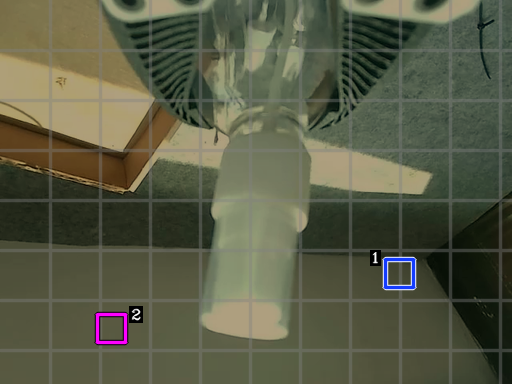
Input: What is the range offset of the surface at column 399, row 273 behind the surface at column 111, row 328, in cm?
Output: ~28.3 cm.
